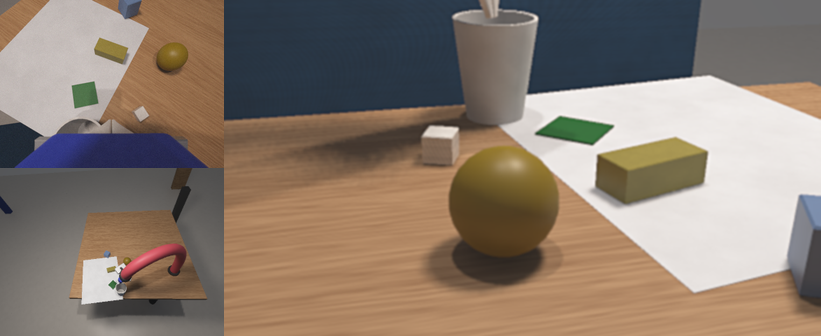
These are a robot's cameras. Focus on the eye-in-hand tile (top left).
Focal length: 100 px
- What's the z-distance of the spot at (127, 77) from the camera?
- about 26.6 cm
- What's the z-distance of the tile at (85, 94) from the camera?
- about 24.5 cm
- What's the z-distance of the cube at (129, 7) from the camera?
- about 27.7 cm
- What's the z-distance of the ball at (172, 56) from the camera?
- about 22.1 cm
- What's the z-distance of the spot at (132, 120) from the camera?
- about 24.0 cm
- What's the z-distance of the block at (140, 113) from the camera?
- about 22.2 cm
